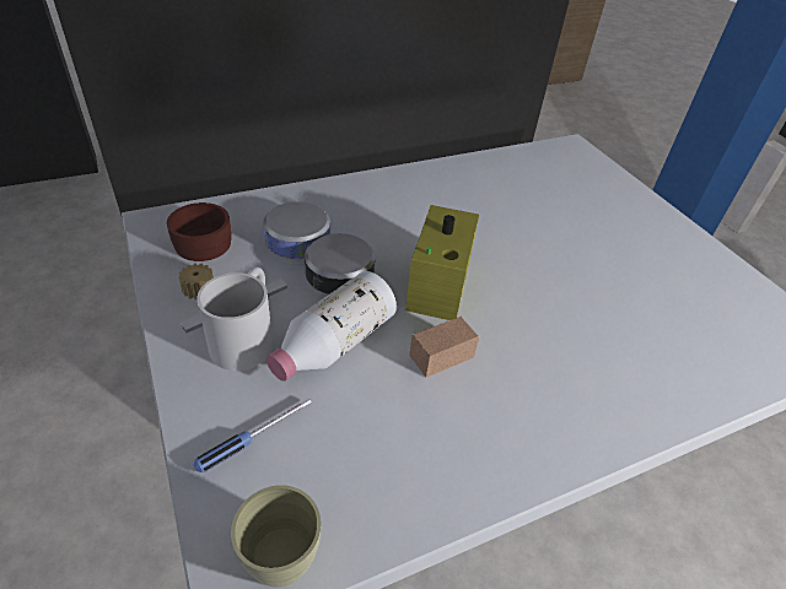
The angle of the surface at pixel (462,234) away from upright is 90°.
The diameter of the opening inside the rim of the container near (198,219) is 2.6in.
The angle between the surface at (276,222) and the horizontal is 0°.
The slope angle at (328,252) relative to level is 0°.
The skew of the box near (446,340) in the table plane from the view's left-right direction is 30°.
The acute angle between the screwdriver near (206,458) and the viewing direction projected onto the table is 46°.
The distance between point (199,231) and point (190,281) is 4.9in.
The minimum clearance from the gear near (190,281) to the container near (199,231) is 1.1in.
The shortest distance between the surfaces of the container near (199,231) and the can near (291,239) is 1.6in.
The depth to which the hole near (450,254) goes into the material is 0.4in.
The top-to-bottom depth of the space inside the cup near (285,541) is 2.0in.
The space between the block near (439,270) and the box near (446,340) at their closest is 0.9in.
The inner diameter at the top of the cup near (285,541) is 2.3in.
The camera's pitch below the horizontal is 43°.
